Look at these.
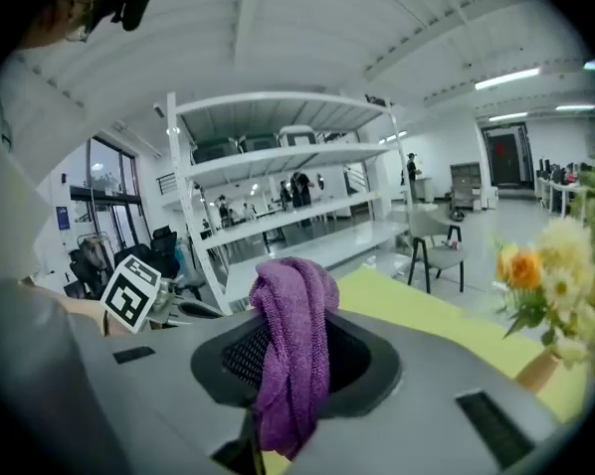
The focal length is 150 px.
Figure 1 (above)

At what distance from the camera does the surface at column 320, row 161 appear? 1.38 m
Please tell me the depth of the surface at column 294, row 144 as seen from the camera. 1.02 m
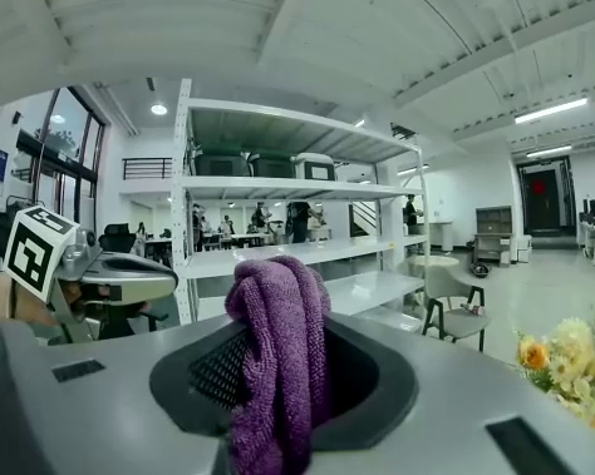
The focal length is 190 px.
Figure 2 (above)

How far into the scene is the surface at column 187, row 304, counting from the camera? 0.79 m
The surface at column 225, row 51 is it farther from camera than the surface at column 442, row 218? no
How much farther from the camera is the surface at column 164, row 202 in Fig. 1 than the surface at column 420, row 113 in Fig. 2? 2.90 m
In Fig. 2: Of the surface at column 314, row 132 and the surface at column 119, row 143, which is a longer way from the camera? the surface at column 119, row 143
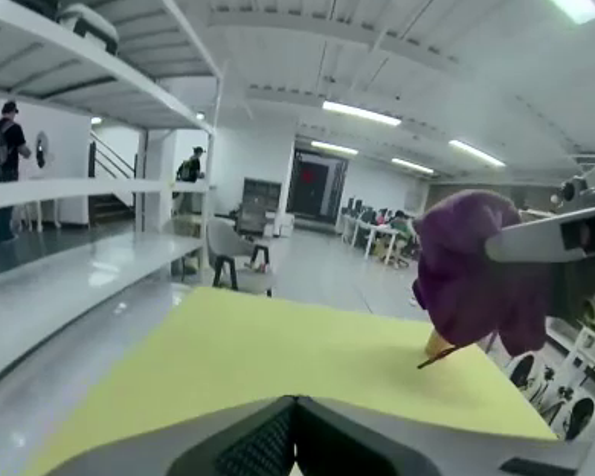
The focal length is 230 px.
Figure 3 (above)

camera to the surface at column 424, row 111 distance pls 3.46 m
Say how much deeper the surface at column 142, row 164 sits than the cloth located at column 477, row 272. 1.52 m
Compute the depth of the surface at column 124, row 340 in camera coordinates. 1.05 m
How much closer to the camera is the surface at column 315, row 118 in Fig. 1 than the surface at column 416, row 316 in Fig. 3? 1.28 m
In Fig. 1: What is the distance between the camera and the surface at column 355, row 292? 0.51 m
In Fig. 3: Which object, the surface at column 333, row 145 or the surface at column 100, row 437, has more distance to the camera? the surface at column 333, row 145
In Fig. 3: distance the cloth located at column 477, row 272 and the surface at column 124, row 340 1.56 m
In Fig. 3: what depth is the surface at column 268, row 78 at 3.44 m
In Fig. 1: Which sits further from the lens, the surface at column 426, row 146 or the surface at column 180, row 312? the surface at column 426, row 146
